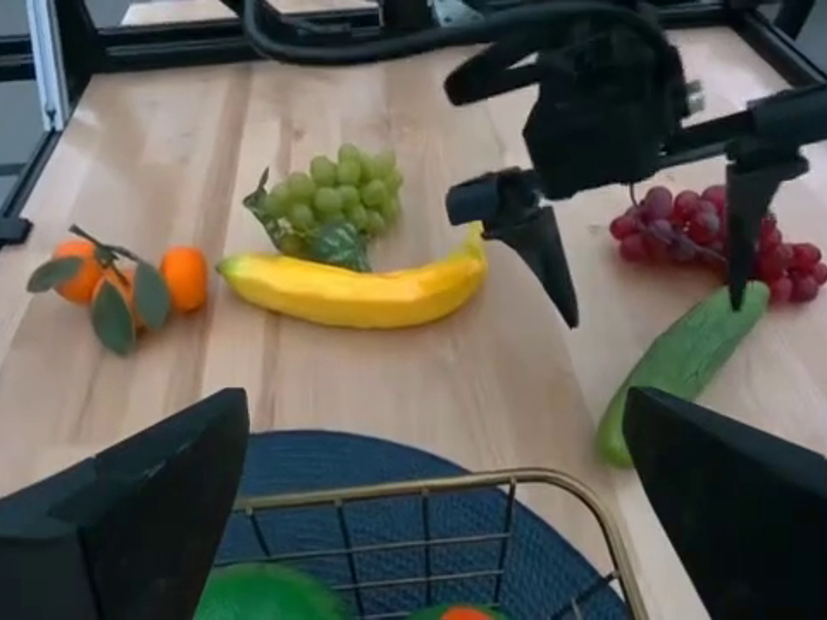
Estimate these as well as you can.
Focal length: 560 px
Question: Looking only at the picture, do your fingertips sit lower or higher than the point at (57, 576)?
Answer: Higher

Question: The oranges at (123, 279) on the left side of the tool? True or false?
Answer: True

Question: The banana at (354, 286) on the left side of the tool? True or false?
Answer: True

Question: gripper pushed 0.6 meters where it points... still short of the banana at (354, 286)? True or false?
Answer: False

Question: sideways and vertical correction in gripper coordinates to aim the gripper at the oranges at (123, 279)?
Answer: 7.1 inches left, 2.0 inches down

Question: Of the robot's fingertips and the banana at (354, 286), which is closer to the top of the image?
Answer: The banana at (354, 286)

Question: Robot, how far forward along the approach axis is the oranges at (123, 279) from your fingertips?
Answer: 9.8 inches

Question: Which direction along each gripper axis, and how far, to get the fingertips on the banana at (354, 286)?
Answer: 1.1 inches left, 2.1 inches down, 9.6 inches forward

